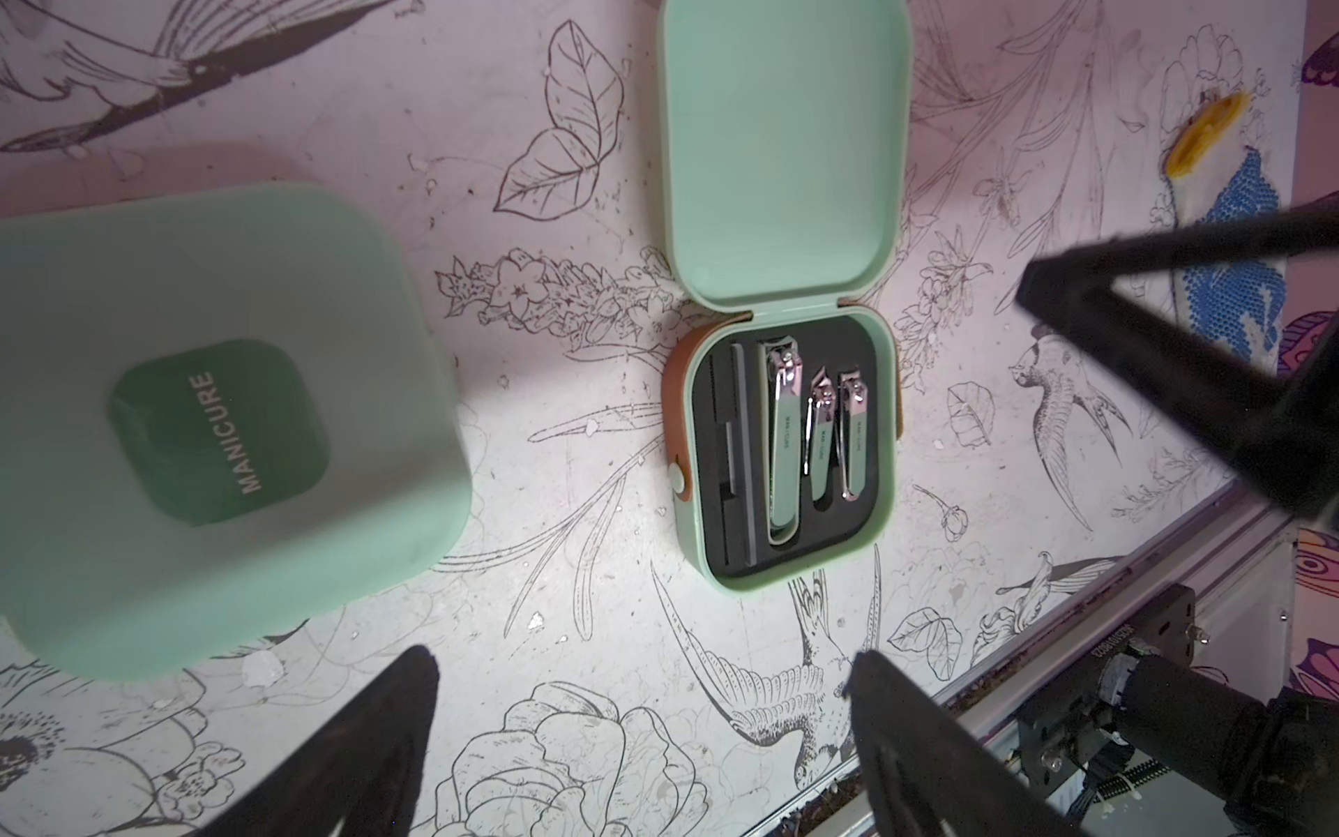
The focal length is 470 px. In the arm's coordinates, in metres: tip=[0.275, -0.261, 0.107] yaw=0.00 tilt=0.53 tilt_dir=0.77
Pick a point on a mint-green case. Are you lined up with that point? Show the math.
Mint-green case: pixel (234, 478)
Going straight down, the gripper lands at: (552, 524)
Gap right in the picture ≈ -0.087 m
Gap up in the picture ≈ 0.032 m
Picture right, in the arm's axes = (cos(yaw), sin(yaw)) = (cos(0.00), sin(0.00)) = (1.000, 0.000)
Picture up, in the arm's axes = (-sin(yaw), cos(yaw)) = (0.000, 1.000)
Move = gap right × picture right + gap up × picture up = -0.087 × (1.000, 0.000) + 0.032 × (0.000, 1.000) = (-0.087, 0.032) m
Goal = tip + move = (0.275, -0.261) + (-0.087, 0.032) = (0.188, -0.229) m
Distance to move = √((-0.087)² + 0.032²) = 0.093 m
Lined up (within 0.02 m)? 0.093 ≥ 0.02, so no
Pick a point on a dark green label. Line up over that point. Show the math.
Dark green label: pixel (211, 413)
Going straight down, the gripper lands at: (552, 524)
Gap right in the picture ≈ -0.090 m
Gap up in the picture ≈ 0.048 m
Picture right, in the arm's axes = (cos(yaw), sin(yaw)) = (cos(0.00), sin(0.00)) = (1.000, 0.000)
Picture up, in the arm's axes = (-sin(yaw), cos(yaw)) = (0.000, 1.000)
Move = gap right × picture right + gap up × picture up = -0.090 × (1.000, 0.000) + 0.048 × (0.000, 1.000) = (-0.090, 0.048) m
Goal = tip + move = (0.275, -0.261) + (-0.090, 0.048) = (0.185, -0.213) m
Distance to move = √((-0.090)² + 0.048²) = 0.102 m
Lined up before moving (within 0.02 m)? 0.102 ≥ 0.02, so no
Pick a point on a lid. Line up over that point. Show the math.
Lid: pixel (783, 77)
Going straight down, the gripper lands at: (552, 524)
Gap right in the picture ≈ 0.098 m
Gap up in the picture ≈ 0.168 m
Picture right, in the arm's axes = (cos(yaw), sin(yaw)) = (cos(0.00), sin(0.00)) = (1.000, 0.000)
Picture up, in the arm's axes = (-sin(yaw), cos(yaw)) = (0.000, 1.000)
Move = gap right × picture right + gap up × picture up = 0.098 × (1.000, 0.000) + 0.168 × (0.000, 1.000) = (0.098, 0.168) m
Goal = tip + move = (0.275, -0.261) + (0.098, 0.168) = (0.373, -0.093) m
Distance to move = √(0.098² + 0.168²) = 0.194 m
Lined up before moving (within 0.02 m)? 0.194 ≥ 0.02, so no
